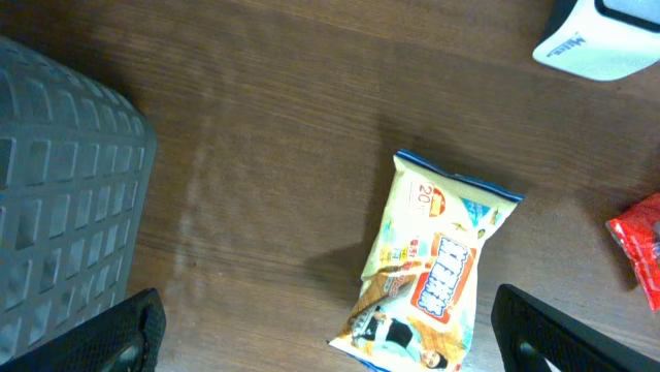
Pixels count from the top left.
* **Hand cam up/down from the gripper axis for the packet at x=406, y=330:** down
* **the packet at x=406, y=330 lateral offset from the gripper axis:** right by 71 millimeters
